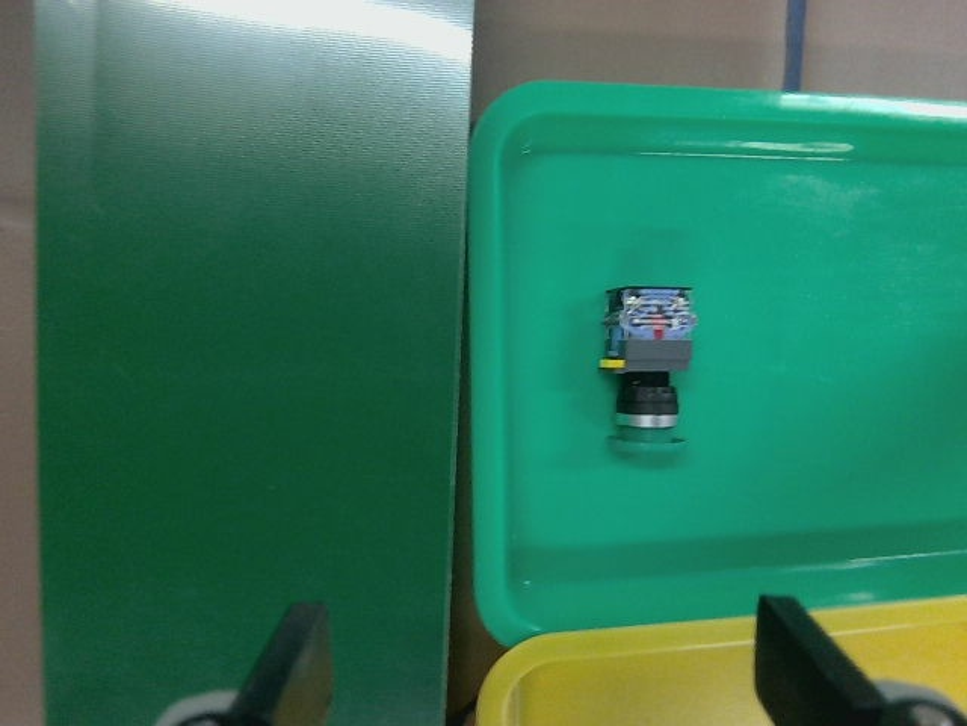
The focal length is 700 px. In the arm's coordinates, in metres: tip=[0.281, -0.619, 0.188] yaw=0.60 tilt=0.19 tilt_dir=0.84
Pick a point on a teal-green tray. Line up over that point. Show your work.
Teal-green tray: at (807, 212)
Going straight down, the gripper lands at: (465, 498)
Gap right in the picture ≈ 0.188 m
Gap up in the picture ≈ 0.124 m
Picture right, in the arm's axes = (cos(yaw), sin(yaw)) = (cos(0.60), sin(0.60)) = (0.825, 0.565)
Picture up, in the arm's axes = (-sin(yaw), cos(yaw)) = (-0.565, 0.825)
Move = gap right × picture right + gap up × picture up = 0.188 × (0.825, 0.565) + 0.124 × (-0.565, 0.825) = (0.085, 0.209) m
Target = tip + move = (0.281, -0.619) + (0.085, 0.209) = (0.366, -0.410) m
Distance to move = √(0.085² + 0.209²) = 0.226 m
Lined up before the move (within 0.02 m)? 0.226 ≥ 0.02, so no
